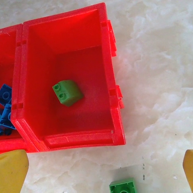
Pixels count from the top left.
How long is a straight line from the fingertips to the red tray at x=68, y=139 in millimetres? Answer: 124 millimeters
